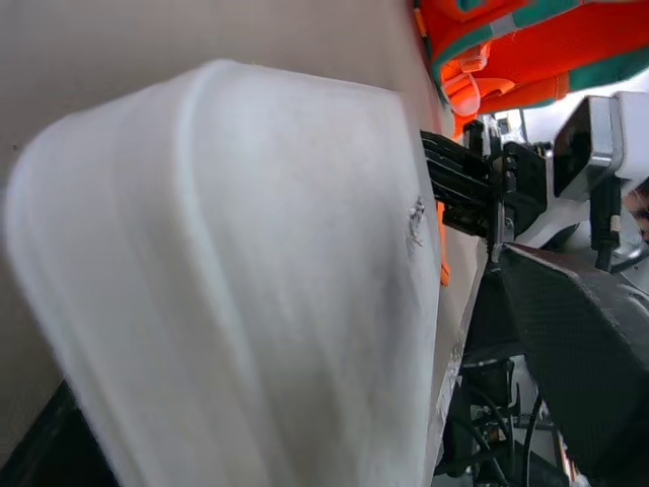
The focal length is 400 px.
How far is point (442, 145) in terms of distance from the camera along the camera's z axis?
23.3cm

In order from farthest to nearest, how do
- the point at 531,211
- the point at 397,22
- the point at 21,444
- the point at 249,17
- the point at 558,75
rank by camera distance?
1. the point at 558,75
2. the point at 397,22
3. the point at 531,211
4. the point at 249,17
5. the point at 21,444

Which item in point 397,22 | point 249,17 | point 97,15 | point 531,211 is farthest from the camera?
point 397,22

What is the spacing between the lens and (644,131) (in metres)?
0.170

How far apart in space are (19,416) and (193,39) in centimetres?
9.5

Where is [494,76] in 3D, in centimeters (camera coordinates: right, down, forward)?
(19.3, -19.2, 45.1)

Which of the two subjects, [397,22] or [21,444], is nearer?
[21,444]

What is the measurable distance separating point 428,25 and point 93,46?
0.360m

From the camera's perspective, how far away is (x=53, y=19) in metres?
0.077

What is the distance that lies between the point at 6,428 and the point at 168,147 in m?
0.055

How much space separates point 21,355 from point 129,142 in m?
0.042

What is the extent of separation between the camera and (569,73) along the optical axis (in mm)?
429

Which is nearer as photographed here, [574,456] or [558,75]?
[574,456]

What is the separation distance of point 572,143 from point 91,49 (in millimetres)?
202

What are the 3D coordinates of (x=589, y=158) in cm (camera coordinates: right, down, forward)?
(11.7, -3.8, 17.4)

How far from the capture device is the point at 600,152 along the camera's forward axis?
17.1 centimetres

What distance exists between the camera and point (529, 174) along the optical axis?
21.9cm

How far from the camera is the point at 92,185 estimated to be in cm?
7.6

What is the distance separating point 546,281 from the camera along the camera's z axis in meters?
0.078

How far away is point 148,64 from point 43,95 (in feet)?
0.088

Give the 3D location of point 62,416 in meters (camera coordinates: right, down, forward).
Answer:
(-0.045, 0.030, 0.068)

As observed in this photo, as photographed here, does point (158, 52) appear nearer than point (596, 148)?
Yes

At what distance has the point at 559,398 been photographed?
7.1cm
